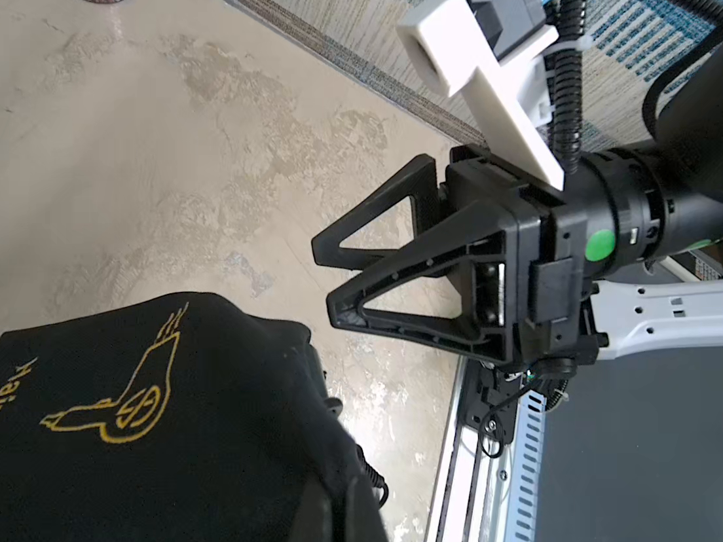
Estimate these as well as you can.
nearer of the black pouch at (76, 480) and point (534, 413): black pouch at (76, 480)
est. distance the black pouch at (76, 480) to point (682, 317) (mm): 452
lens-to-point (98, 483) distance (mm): 125
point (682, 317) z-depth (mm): 397
